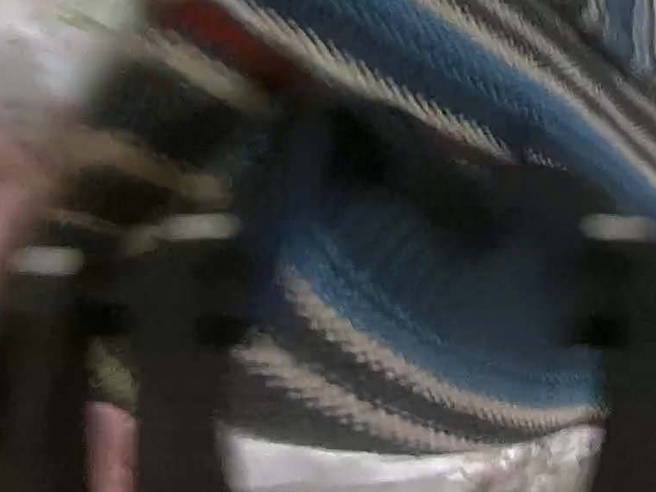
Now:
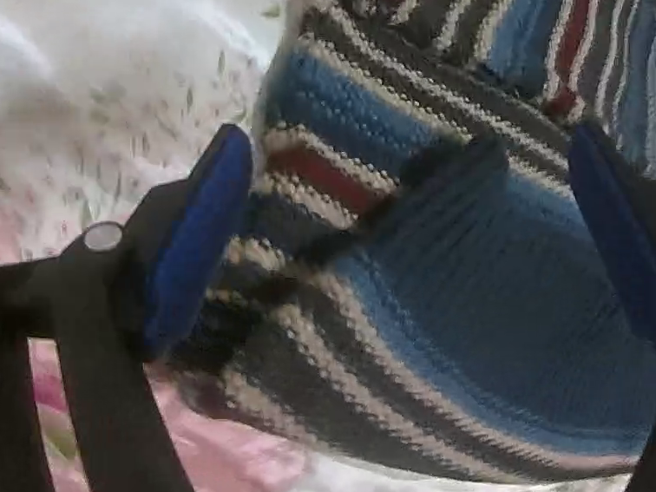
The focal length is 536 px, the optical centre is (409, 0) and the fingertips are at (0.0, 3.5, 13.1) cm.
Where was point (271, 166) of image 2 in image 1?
[146, 19]
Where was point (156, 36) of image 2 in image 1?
out of view
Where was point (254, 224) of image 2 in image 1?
[110, 105]
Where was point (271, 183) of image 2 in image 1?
[141, 43]
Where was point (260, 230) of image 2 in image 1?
[118, 114]
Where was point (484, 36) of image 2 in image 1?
out of view
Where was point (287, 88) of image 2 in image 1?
out of view
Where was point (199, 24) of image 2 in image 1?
out of view
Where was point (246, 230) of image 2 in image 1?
[99, 118]
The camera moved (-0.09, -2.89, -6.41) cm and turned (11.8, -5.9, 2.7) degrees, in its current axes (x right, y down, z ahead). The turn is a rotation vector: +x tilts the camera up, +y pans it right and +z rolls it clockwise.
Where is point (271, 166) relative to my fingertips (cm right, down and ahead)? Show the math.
Match in image 1: (146, 19)
Lens distortion: too large to triangulate
Estimated depth ≈ 18.1 cm
Right of the camera ≈ -4.9 cm
Down from the camera ≈ 5.9 cm
Offset = (right, down, depth) - fingertips = (-4.9, 5.9, 18.1) - (0.0, 3.5, 13.1) = (-4.9, 2.4, 5.0) cm
Between the fingers? no
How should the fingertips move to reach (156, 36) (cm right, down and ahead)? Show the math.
Match in image 1: out of view, so can't triangulate
Estimated depth ≈ 18.0 cm
Right of the camera ≈ -9.2 cm
Down from the camera ≈ 1.3 cm
Offset = (right, down, depth) - fingertips = (-9.2, 1.3, 18.0) - (0.0, 3.5, 13.1) = (-9.2, -2.2, 4.9) cm
Between the fingers? no
